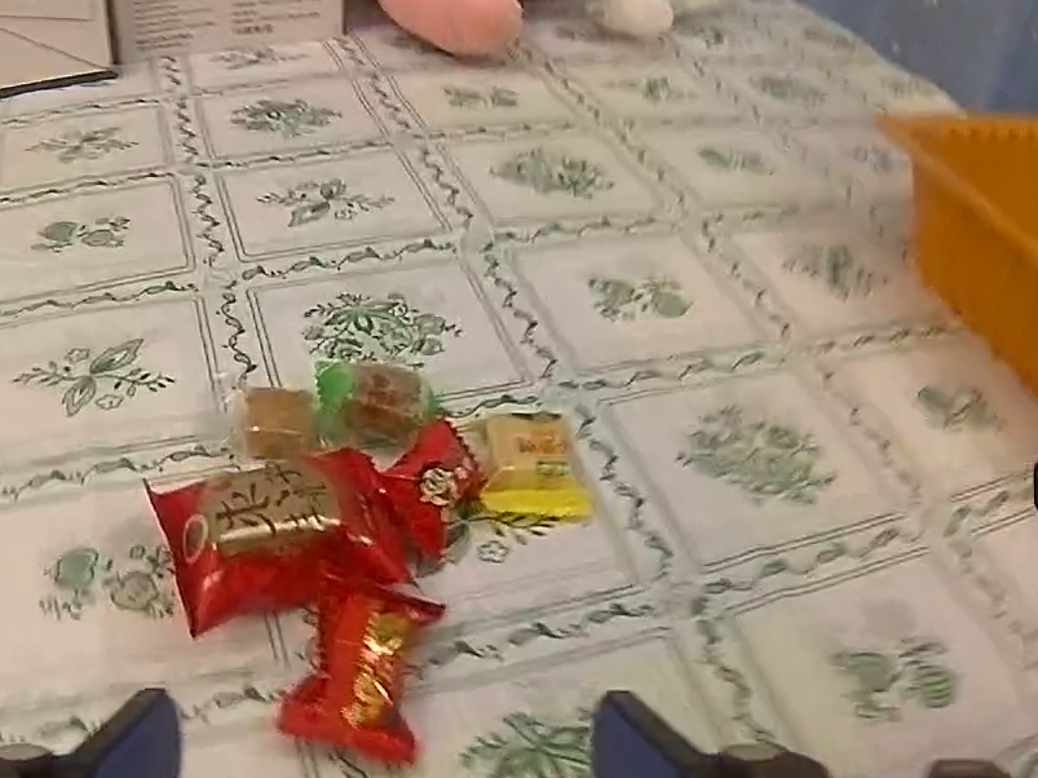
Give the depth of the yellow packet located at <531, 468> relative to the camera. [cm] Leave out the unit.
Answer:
27.9
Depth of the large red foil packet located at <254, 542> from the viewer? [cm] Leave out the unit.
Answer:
23.7
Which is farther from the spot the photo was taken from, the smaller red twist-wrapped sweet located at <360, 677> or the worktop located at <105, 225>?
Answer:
worktop
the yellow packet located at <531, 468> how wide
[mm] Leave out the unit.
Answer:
29
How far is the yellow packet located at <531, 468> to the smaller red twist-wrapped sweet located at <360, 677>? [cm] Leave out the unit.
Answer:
8.8
